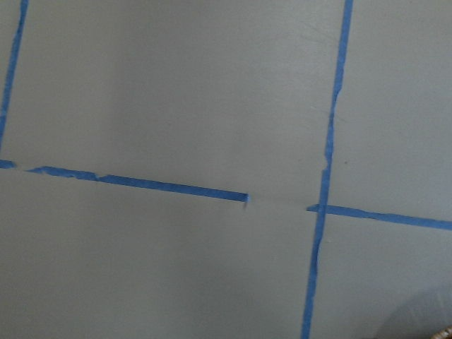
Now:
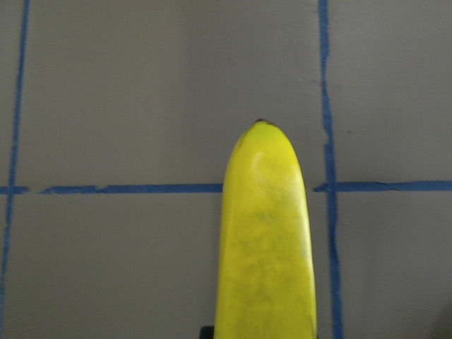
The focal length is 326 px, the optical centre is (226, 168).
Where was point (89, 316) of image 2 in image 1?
[75, 299]
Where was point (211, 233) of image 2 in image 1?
[209, 235]
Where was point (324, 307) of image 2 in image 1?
[300, 309]
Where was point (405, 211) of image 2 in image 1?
[377, 238]
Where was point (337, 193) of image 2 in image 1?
[326, 214]
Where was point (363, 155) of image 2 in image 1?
[353, 185]
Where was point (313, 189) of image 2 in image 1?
[307, 208]
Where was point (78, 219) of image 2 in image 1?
[72, 203]
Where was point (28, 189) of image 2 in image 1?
[16, 165]
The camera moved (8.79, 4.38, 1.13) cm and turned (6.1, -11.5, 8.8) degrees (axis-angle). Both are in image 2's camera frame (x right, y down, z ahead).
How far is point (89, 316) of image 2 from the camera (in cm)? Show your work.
Same point in image 1: (75, 299)
Lens distortion: small
With the camera's turn undone = (75, 299) rotated by (-6.1, 11.5, -8.8) degrees = (166, 348)
Shift in x = 166 − 89 = 77 px
Pixels from centre = 166 − 226 = -60 px
Depth = (focal length × move right − pixels from centre × move ahead) / shift = (326 × 8.79 − (-60) × 1.13) / 77 = (2865.54 − (-67.8)) / 77 = 2933.34 / 77 = 38.1 cm
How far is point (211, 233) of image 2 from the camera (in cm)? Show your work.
Same point in image 1: (209, 235)
Lens distortion: small
With the camera's turn undone = (209, 235) rotated by (-6.1, 11.5, -8.8) degrees = (289, 270)
Shift in x = 289 − 211 = 78 px
Pixels from centre = 289 − 226 = 63 px
Depth = (focal length × move right − pixels from centre × move ahead) / shift = (326 × 8.79 − 63 × 1.13) / 78 = (2865.54 − 71.19) / 78 = 2794.35 / 78 = 35.8 cm
